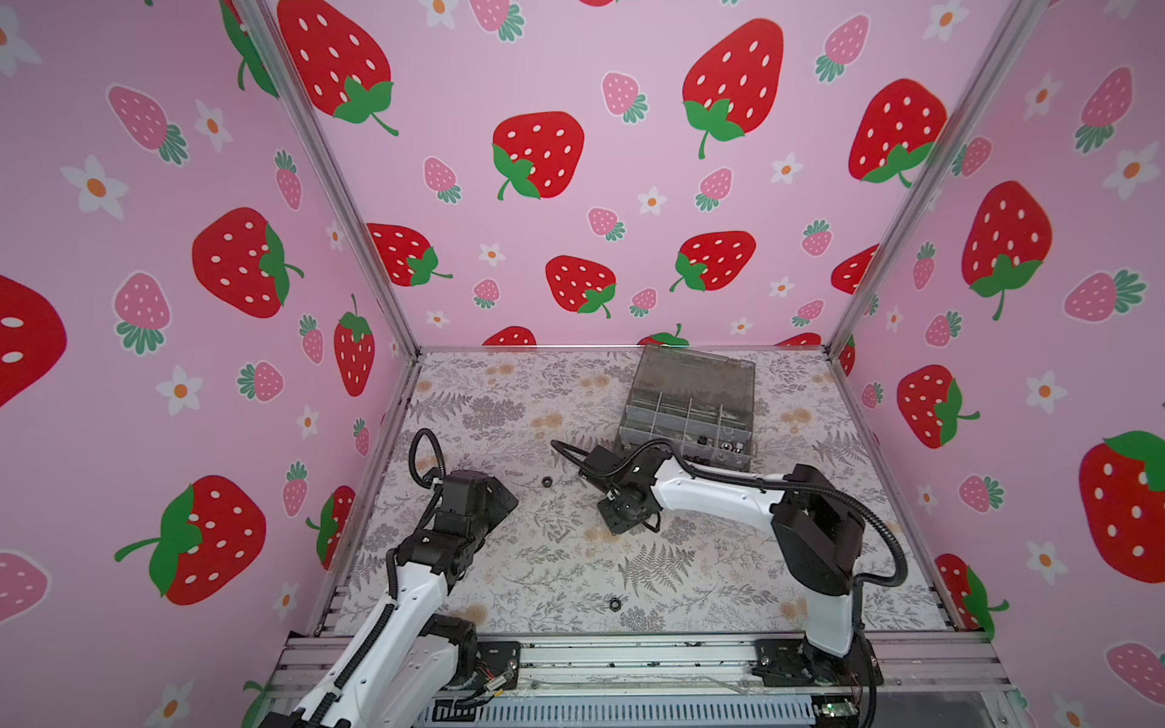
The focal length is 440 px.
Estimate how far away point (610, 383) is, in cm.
116.8
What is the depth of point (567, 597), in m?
0.830
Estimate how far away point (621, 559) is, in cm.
87.3
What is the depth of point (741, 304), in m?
1.169
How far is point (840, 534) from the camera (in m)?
0.506
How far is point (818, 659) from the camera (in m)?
0.657
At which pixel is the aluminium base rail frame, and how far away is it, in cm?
(552, 667), 76.6 cm
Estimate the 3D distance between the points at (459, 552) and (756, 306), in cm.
94.7
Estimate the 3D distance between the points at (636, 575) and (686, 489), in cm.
34.6
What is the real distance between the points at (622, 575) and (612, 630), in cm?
9.7
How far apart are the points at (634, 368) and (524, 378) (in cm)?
29.4
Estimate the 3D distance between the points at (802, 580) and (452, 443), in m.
0.796
